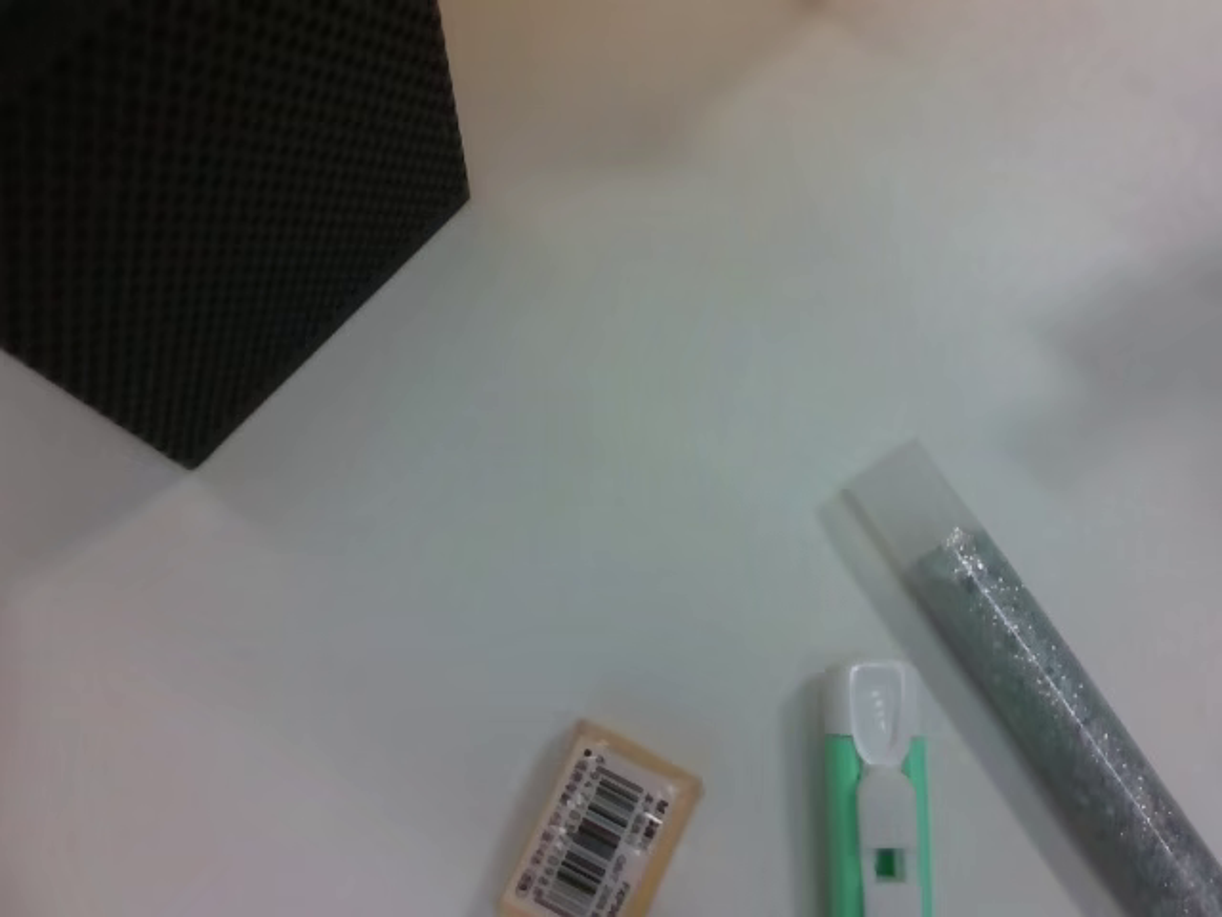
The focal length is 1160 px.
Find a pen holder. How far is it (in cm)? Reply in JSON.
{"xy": [212, 190], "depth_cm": 14.6}
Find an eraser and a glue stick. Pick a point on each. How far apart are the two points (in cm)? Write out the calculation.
Eraser: at (602, 841), depth ≈ 18.3 cm
Glue stick: at (1053, 671), depth ≈ 19.3 cm
Difference in the image plane ≈ 7.8 cm
Depth difference = 19.3 − 18.3 = 1.0 cm
Total distance = √(difference in the image plane² + depth difference²) = √(7.8² + 1.0²) = 7.9 cm
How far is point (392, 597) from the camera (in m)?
0.201
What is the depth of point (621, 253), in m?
0.215
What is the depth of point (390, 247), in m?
0.202
